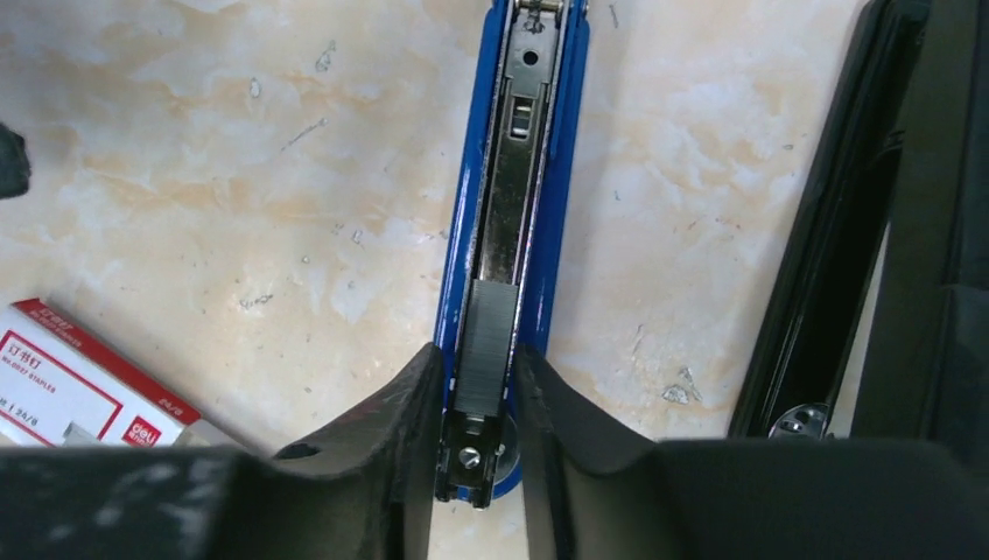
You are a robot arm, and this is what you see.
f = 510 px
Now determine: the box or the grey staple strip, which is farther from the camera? The box is farther.
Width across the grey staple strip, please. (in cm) Close to 1.2cm.
